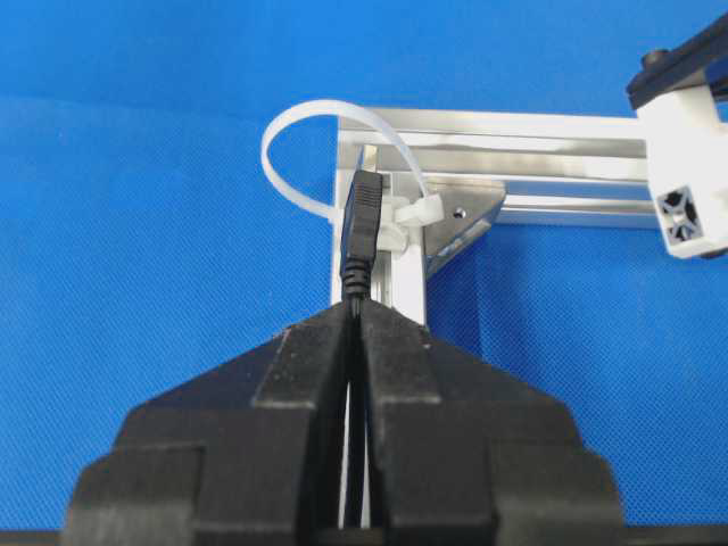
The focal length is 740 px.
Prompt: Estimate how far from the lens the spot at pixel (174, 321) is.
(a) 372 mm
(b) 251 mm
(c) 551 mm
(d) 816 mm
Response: b

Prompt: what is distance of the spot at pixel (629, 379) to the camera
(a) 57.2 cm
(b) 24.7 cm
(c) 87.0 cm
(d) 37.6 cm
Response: b

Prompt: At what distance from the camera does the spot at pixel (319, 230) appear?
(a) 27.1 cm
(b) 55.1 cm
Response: a

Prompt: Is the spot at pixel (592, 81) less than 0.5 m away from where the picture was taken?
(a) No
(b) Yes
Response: b

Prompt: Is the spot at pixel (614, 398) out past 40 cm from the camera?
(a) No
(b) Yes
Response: a

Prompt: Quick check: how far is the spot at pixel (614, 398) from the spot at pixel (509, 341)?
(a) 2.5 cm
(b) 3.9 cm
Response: b

